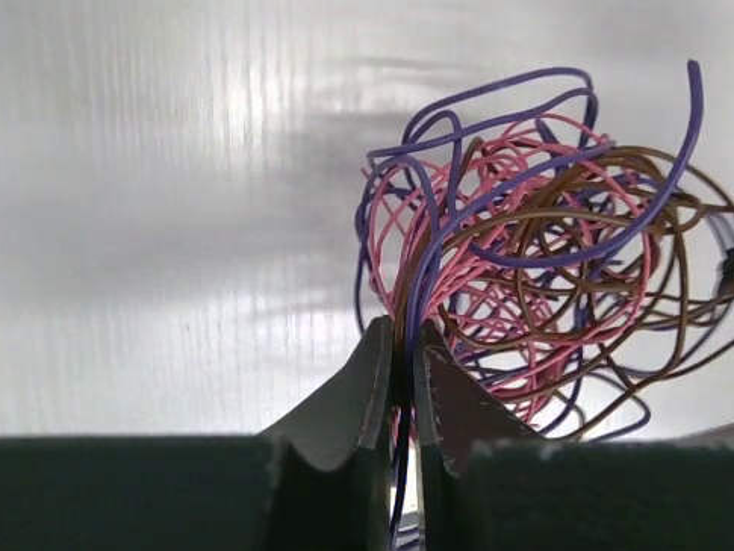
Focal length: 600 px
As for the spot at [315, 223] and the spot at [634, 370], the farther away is the spot at [634, 370].
